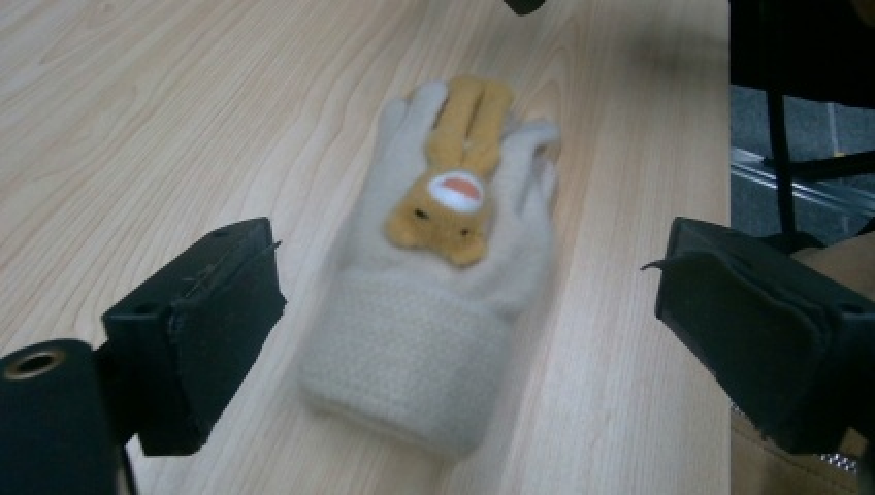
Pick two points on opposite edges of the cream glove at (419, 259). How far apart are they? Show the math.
Physical size ≈ 8.1 cm
Opposite edges: (344, 233), (530, 299)
Size in the image = √((530 − 344)² + (299 − 233)²) = 197 px
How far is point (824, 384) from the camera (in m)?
0.061
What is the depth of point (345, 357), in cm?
15.5
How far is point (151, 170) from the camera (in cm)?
23.5
